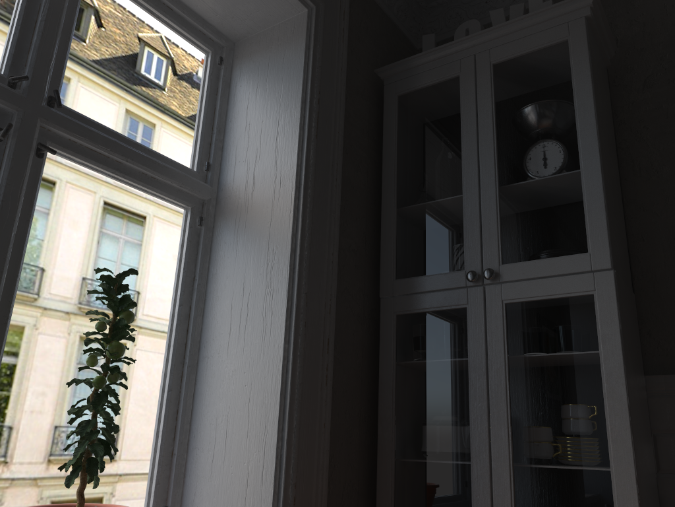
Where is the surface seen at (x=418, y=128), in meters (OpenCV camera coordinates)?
(0.22, -0.48, 2.26)

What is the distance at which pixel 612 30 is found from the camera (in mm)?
2363

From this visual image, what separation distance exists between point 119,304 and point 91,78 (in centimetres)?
511

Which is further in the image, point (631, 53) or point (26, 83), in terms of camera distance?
point (631, 53)

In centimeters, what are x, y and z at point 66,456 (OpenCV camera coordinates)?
(-259, 177, 511)

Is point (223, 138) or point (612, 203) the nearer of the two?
point (612, 203)

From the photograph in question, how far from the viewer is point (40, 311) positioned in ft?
16.7

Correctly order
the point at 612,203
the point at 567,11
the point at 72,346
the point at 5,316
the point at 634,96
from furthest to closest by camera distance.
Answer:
the point at 72,346 > the point at 634,96 > the point at 567,11 > the point at 612,203 > the point at 5,316

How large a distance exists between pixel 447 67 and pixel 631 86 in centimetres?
71

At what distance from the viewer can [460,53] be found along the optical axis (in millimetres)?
2239

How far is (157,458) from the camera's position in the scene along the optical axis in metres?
1.79

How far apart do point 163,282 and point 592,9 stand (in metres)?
5.28

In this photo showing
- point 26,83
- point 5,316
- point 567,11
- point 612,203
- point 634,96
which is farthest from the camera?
point 634,96

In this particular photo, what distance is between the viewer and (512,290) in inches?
73.3

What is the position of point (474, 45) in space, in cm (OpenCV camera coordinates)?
(42, -78, 220)

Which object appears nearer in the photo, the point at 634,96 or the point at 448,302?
the point at 448,302

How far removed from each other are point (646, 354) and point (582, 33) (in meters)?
1.10

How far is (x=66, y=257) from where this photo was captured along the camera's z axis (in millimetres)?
5376

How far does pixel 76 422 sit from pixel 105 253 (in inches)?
62.3

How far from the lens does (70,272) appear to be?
538 centimetres

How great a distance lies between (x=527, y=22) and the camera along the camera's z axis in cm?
209

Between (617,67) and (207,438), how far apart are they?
80.4 inches

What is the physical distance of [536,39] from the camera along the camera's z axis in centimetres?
207
